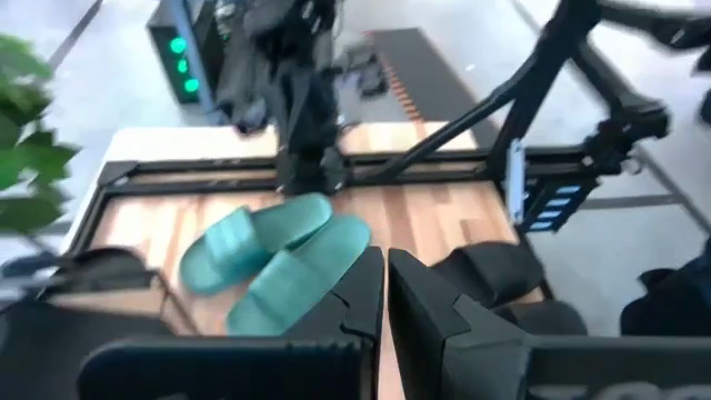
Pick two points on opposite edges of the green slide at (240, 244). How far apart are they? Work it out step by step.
Physical span: about 26.3 cm
Edge pixels: (182, 282), (320, 194)
Span in pixels = sqrt((320 - 182)^2 + (282 - 194)^2) = 164 px
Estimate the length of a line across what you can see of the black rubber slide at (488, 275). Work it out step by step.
Physical span: about 9.8 cm
Edge pixels: (482, 242), (495, 305)
Span in pixels = sqrt((495 - 482)^2 + (305 - 242)^2) = 64 px
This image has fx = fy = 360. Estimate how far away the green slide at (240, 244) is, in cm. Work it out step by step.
Distance = focal length * physical span / span in pixels = 360 * 26.3 / 164 = 57.7 cm
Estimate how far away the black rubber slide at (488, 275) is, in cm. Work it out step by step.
Distance = focal length * physical span / span in pixels = 360 * 9.8 / 64 = 55.1 cm
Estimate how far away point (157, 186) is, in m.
0.664
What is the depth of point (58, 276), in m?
0.385
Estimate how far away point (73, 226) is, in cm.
59.4
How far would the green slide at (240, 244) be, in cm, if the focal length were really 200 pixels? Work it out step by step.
Distance = focal length * physical span / span in pixels = 200 * 26.3 / 164 = 32.1 cm
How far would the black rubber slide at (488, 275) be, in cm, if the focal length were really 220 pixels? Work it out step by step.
Distance = focal length * physical span / span in pixels = 220 * 9.8 / 64 = 33.7 cm
